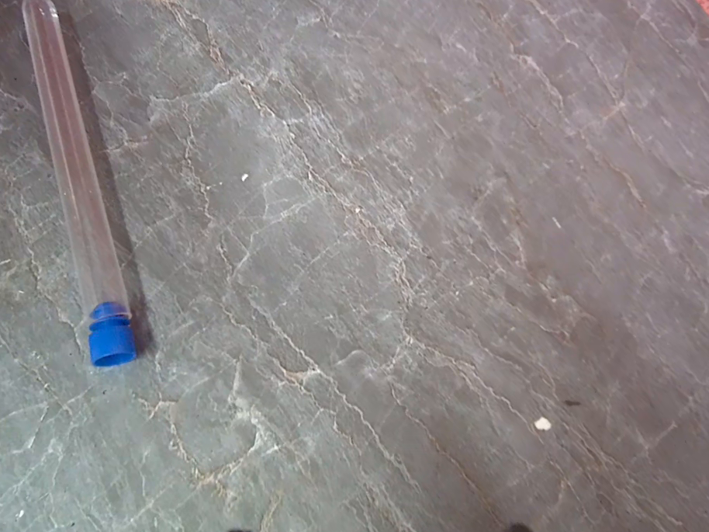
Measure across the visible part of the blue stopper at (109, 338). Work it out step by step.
True size ≈ 2.2 cm
Opposite edges: (103, 303), (115, 365)
Size in pixels = sqrt((115 - 103)^2 + (365 - 303)^2) = 63 px
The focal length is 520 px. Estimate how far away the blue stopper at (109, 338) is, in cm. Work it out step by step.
Depth = focal length * true size / size in pixels = 520 * 2.2 / 63 = 18.2 cm
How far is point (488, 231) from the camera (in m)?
0.27
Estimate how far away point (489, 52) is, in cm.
30.9
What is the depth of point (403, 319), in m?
0.24
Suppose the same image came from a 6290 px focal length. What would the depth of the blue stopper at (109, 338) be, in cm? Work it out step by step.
Depth = focal length * true size / size in pixels = 6290 * 2.2 / 63 = 219.7 cm
